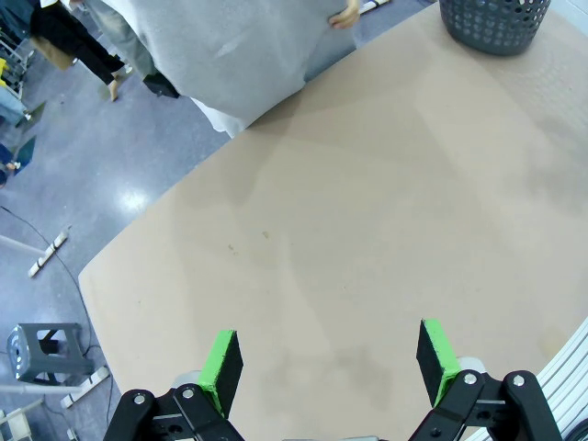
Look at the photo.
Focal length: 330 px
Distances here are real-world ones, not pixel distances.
how far between pixel 137,367 and pixel 119,85
Answer:
That's roughly 90.6 inches.
Camera-wise, pixel 96,85 or pixel 549,245, which is closer?
Answer:
Going with pixel 549,245.
Distance of pixel 119,85 from the lens?
Answer:
About 82.7 inches.
What's the depth to pixel 137,367?
Answer:
Estimated at 18.8 inches.
Where along the depth axis is pixel 306,96, counting from the camera?
Answer:
Estimated at 21.5 inches.
which is nearer, pixel 185,111 or pixel 174,36
Answer:
Pixel 174,36 is nearer the lens.
